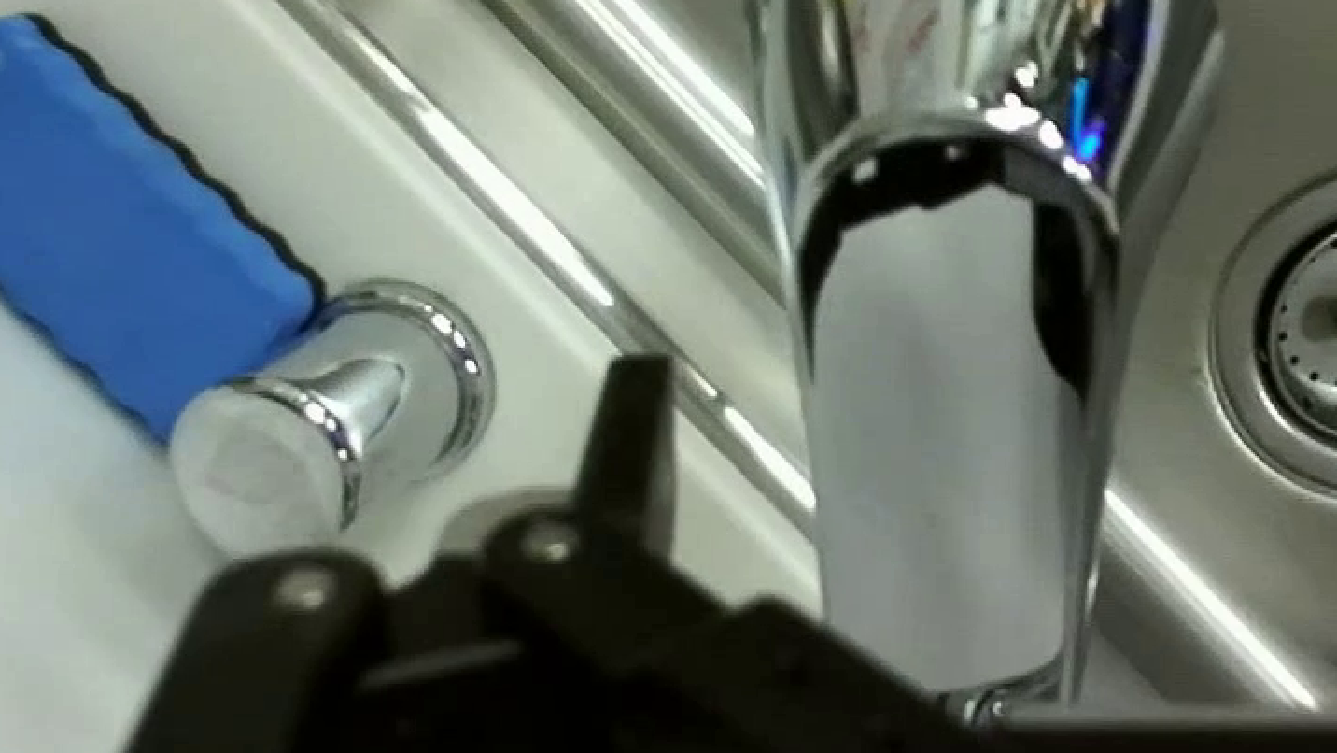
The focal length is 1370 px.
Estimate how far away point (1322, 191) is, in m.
0.450
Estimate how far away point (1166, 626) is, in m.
0.449
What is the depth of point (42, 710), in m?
0.285
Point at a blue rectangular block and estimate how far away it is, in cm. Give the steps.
Pixel: (28, 163)
Endpoints: (12, 303), (165, 137)
Size in the image = √((165 - 12)² + (303 - 137)²) = 226 px
Real size ≈ 5.7 cm
Distance = focal length · real size / size in the image = 1370 · 5.7 / 226 = 34.6 cm
